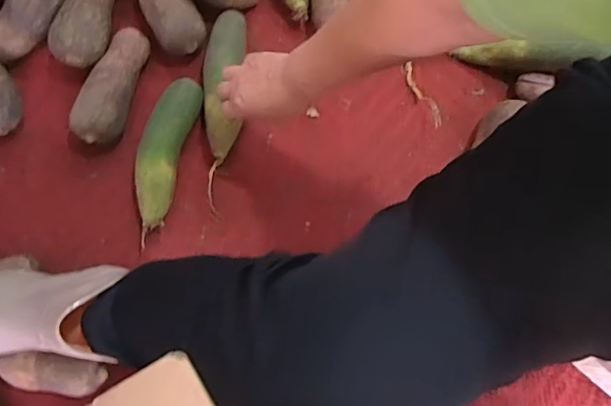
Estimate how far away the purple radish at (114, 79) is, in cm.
65.7
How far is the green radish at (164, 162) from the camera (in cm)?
63.5
